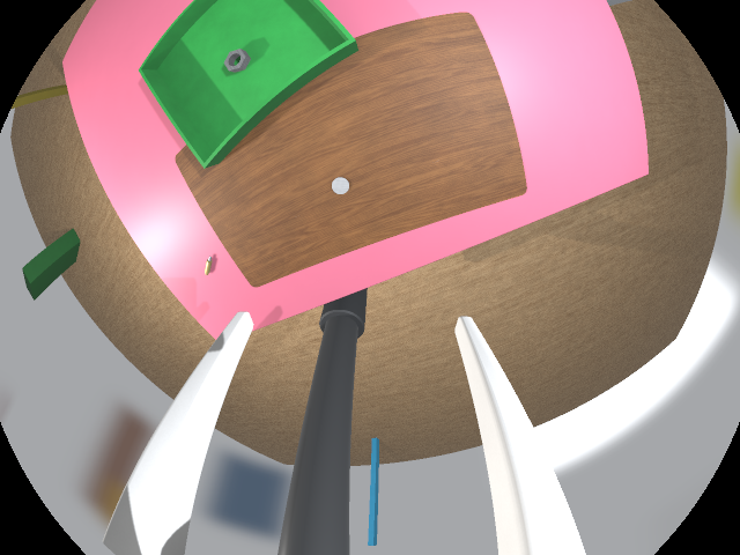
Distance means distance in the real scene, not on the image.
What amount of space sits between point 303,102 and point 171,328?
247.4 centimetres

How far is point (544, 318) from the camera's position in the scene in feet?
5.069

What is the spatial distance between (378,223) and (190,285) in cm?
44.3

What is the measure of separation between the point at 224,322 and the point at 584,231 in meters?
1.870

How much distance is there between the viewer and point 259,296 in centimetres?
46.7

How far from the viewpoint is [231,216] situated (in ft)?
1.214

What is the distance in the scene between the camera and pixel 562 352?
1793 mm

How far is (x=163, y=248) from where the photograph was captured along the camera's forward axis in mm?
407

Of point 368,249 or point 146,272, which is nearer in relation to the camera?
point 368,249

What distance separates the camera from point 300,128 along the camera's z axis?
0.295 m

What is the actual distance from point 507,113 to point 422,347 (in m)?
1.638

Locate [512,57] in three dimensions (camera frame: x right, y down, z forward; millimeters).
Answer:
(206, -318, 211)

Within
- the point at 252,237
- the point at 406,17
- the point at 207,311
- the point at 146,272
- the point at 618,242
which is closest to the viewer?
the point at 406,17

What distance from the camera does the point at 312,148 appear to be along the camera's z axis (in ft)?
1.021

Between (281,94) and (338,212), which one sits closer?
(281,94)

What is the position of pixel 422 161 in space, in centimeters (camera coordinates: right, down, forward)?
(7.4, -16.4, 31.7)

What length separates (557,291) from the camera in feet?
4.606
